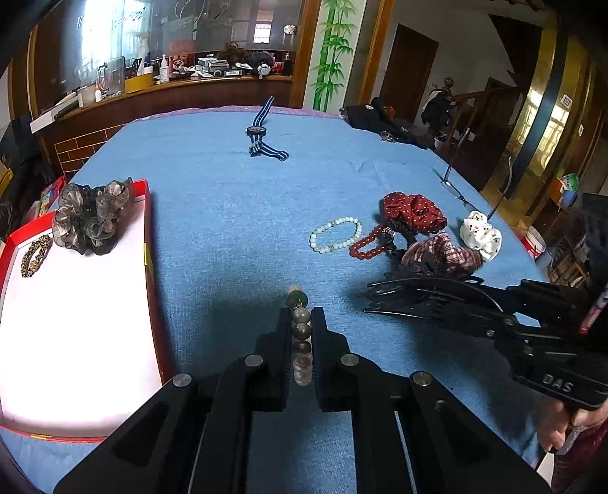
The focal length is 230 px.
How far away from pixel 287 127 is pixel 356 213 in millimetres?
315

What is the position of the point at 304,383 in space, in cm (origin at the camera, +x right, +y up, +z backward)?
(0.1, -7.0, -11.4)

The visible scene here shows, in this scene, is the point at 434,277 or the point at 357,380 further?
the point at 434,277

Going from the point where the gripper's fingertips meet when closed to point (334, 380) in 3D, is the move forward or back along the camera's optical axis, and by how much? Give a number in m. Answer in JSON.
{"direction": "back", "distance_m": 0.058}

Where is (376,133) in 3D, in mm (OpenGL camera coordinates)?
(207, 338, -567)

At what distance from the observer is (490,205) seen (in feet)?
1.384

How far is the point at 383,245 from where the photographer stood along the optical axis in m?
0.254

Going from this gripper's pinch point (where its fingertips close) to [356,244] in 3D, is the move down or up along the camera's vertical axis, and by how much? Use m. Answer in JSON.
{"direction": "up", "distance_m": 0.045}

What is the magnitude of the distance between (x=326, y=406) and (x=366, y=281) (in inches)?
6.49

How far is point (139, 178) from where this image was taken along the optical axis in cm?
28.3

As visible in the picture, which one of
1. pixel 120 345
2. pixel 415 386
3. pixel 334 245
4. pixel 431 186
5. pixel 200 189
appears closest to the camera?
pixel 415 386

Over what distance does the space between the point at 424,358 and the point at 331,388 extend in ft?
0.484

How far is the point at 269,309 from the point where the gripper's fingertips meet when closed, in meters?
0.062

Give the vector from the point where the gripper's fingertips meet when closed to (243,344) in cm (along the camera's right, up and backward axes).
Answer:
(-4.4, -3.3, -3.2)

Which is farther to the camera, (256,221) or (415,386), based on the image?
(256,221)

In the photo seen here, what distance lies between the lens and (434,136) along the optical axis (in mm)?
2447

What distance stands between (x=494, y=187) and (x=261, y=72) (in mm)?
1948

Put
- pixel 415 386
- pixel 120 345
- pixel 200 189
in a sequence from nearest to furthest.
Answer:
pixel 415 386 < pixel 120 345 < pixel 200 189

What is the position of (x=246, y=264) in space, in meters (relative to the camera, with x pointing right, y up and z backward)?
(-0.052, -0.009, -0.212)

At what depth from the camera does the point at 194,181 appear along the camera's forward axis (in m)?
0.289

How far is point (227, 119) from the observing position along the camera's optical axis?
47.6cm

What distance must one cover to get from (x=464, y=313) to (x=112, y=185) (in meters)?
0.329

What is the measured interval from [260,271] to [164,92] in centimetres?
75.5

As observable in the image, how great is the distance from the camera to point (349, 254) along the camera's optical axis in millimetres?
241

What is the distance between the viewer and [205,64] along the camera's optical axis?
0.564m

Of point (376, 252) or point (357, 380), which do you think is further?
point (376, 252)

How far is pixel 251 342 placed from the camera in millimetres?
164
